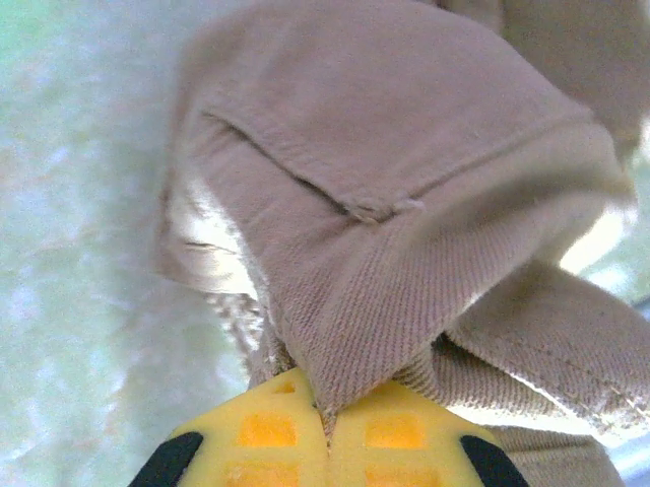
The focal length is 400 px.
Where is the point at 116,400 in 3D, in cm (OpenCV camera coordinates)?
(-15.0, 11.3, 28.5)

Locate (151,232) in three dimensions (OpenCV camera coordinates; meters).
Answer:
(-0.123, -0.007, 0.281)

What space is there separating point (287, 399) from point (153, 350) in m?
0.240

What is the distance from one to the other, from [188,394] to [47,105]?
23.5 centimetres

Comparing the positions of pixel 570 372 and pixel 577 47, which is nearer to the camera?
pixel 570 372

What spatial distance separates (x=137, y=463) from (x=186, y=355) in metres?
0.087

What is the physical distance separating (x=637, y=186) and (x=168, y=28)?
1.081ft

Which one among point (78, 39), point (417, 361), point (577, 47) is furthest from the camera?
point (78, 39)

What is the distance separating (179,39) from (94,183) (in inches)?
4.70

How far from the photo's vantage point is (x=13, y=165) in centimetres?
29.3

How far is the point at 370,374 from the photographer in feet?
0.257

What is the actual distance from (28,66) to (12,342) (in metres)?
0.205

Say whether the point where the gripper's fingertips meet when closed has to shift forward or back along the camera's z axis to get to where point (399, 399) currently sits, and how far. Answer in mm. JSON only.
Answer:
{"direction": "back", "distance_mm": 20}

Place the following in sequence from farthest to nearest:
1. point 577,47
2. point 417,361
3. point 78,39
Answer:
point 78,39 > point 577,47 > point 417,361

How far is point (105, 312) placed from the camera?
0.285m

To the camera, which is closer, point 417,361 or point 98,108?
point 417,361

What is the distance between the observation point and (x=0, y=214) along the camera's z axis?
11.60 inches

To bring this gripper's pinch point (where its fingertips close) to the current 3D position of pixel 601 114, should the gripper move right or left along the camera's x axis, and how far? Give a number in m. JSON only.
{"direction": "right", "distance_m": 0.169}

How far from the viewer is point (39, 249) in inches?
11.46

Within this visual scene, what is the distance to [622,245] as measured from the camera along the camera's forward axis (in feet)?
0.816

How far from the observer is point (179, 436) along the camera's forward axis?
0.205 feet

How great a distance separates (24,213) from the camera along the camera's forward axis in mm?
292

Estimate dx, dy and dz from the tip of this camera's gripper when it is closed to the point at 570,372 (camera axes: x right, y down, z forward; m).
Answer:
(0.060, 0.002, 0.003)

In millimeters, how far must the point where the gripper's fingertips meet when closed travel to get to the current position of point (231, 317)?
190

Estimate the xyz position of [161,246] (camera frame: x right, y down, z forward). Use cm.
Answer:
(-11.2, 0.2, 27.3)

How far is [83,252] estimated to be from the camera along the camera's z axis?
11.31 inches

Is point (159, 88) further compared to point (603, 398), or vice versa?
point (159, 88)
